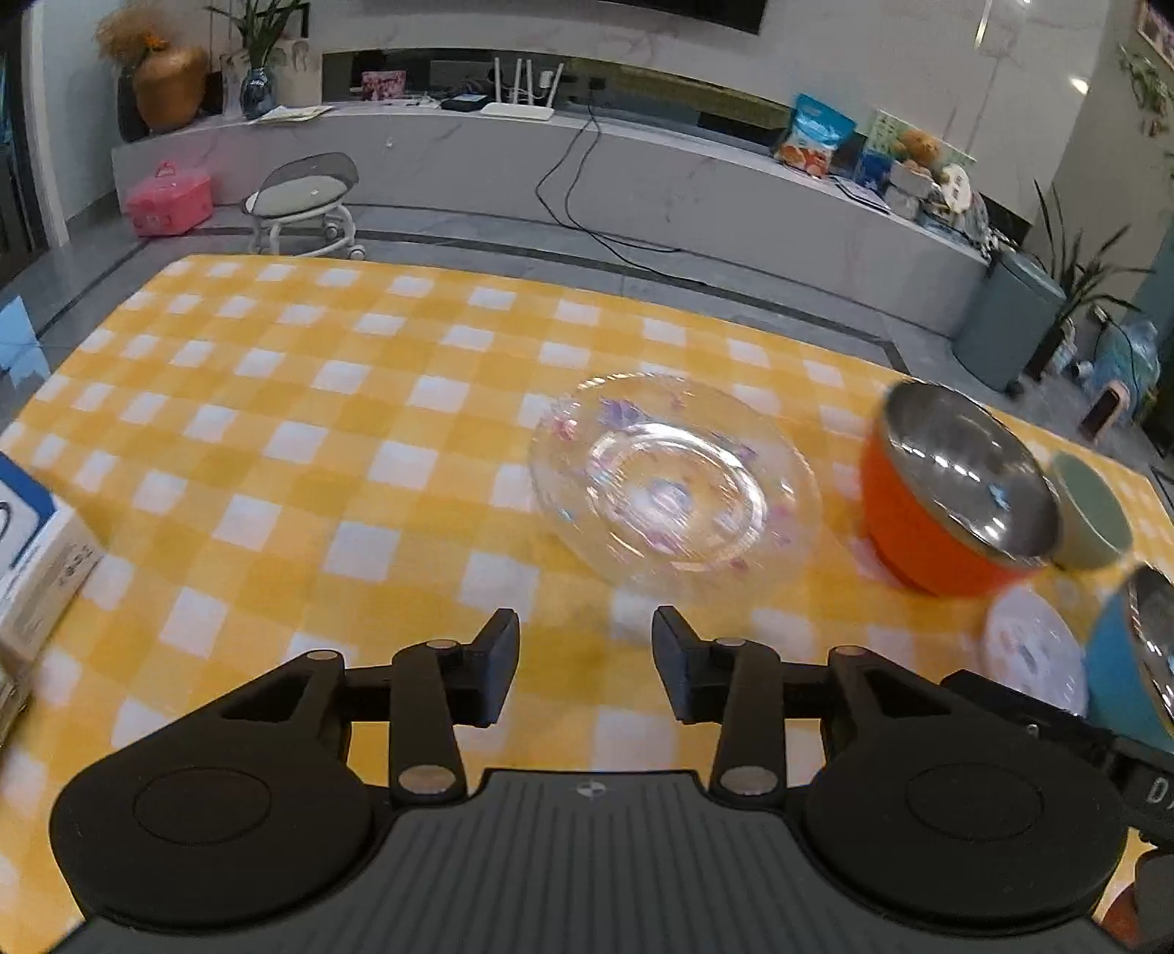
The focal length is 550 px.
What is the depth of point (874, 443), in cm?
23.5
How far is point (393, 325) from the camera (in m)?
0.331
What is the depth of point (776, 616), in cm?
23.2
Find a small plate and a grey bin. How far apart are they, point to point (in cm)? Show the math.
Small plate: pixel (679, 492), depth ~ 27.2 cm
Grey bin: pixel (1012, 310), depth ~ 115.8 cm
Gap across the image ~ 127.9 cm
Depth gap = 115.8 - 27.2 = 88.6 cm
Straight-line distance = sqrt(gap across the image**2 + depth gap**2) = sqrt(127.9**2 + 88.6**2) = 155.6 cm
